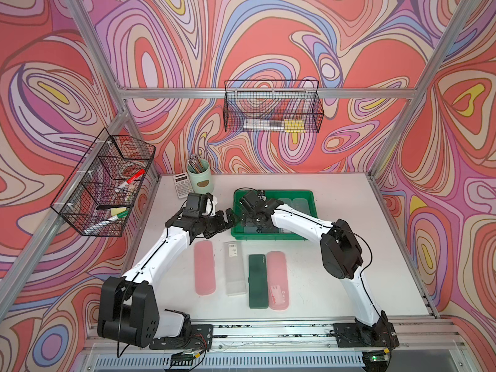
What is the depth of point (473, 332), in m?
0.702
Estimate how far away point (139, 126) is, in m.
1.036
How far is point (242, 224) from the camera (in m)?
0.881
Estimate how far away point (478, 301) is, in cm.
68.1
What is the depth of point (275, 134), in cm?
109.2
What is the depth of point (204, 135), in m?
1.087
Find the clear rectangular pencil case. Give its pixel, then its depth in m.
(235, 252), 0.919 m
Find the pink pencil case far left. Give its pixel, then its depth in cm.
(205, 276), 88.1 cm
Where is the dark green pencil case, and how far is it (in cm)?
(258, 294), 82.0 cm
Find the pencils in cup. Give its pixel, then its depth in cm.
(195, 162), 104.1 cm
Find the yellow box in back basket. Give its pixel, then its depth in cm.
(298, 126), 93.8 cm
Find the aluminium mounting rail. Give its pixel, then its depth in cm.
(276, 347), 74.0 cm
